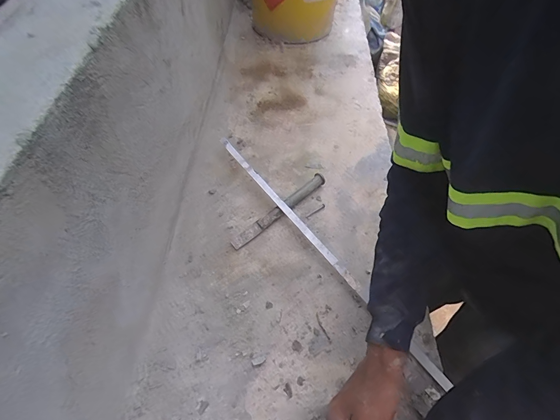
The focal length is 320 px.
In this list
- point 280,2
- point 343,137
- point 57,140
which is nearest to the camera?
point 57,140

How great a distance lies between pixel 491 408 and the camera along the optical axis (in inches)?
12.41

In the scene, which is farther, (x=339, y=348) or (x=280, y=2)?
(x=280, y=2)

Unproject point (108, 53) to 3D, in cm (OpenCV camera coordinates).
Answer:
(-19.2, -17.6, 35.5)

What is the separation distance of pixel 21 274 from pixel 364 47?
1103 millimetres

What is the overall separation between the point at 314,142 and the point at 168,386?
577 mm

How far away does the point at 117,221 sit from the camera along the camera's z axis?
389 millimetres

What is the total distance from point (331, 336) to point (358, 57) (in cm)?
86.9

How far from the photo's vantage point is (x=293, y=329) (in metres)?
0.523

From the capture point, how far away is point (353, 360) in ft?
1.627

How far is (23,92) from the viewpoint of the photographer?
27.7cm

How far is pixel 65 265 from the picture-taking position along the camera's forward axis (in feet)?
0.980

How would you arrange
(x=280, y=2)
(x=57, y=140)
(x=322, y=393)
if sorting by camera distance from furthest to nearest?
(x=280, y=2)
(x=322, y=393)
(x=57, y=140)

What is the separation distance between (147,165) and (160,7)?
26.1 centimetres

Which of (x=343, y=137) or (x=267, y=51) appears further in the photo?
(x=267, y=51)

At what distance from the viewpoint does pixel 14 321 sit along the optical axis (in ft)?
0.797

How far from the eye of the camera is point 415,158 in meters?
0.358

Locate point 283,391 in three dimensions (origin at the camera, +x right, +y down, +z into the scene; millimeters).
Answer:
(4, 264, 459)

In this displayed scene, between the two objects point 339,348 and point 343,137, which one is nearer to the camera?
point 339,348

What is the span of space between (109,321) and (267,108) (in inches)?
24.89

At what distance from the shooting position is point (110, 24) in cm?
35.4

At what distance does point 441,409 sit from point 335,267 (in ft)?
0.839

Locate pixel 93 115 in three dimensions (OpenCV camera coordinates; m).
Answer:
(-0.194, -0.099, 0.328)
